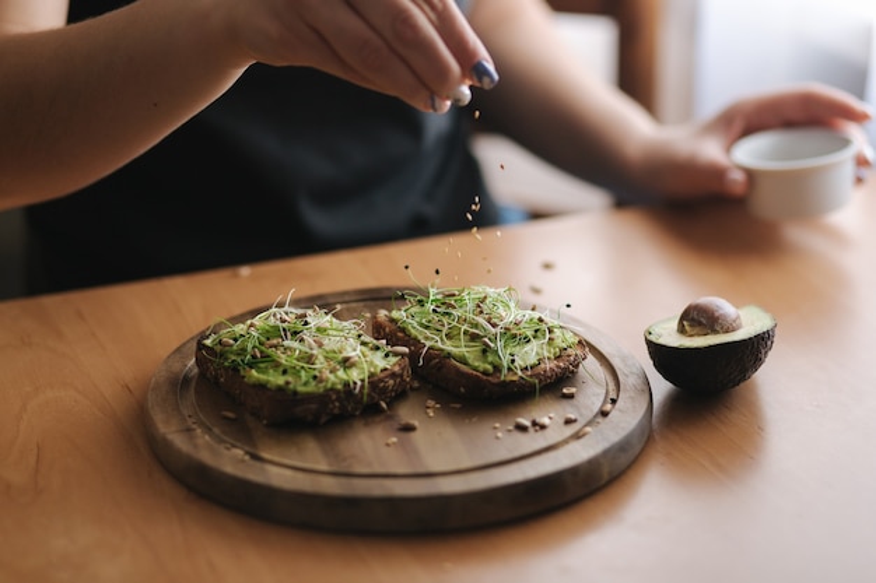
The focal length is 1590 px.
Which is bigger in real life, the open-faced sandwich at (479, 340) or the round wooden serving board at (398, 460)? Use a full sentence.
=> In actual size, the bigger of the round wooden serving board at (398, 460) and the open-faced sandwich at (479, 340) is the round wooden serving board.
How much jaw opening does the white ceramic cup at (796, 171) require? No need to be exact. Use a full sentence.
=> In reality, the white ceramic cup at (796, 171) is 0.09m wide.
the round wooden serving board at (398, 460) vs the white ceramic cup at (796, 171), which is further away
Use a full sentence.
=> As for the round wooden serving board at (398, 460) and the white ceramic cup at (796, 171), the farther away is the white ceramic cup.
